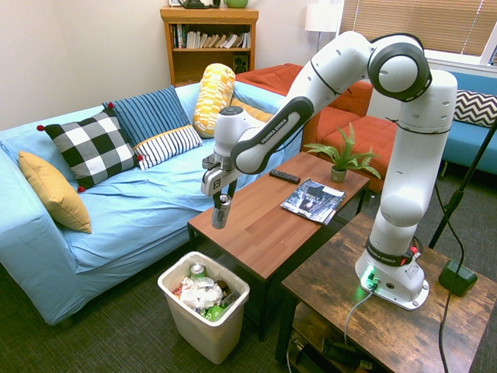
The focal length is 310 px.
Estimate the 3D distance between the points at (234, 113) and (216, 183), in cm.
22.1
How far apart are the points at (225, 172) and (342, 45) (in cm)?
47.2
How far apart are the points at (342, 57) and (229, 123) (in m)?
0.326
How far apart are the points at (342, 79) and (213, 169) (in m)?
0.431
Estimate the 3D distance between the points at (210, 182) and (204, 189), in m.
0.037
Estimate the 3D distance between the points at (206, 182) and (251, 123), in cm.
21.8
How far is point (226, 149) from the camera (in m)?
0.891
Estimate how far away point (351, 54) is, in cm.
65.2
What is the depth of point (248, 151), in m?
0.779
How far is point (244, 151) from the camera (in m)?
0.782
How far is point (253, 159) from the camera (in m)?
0.784
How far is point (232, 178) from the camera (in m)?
1.003
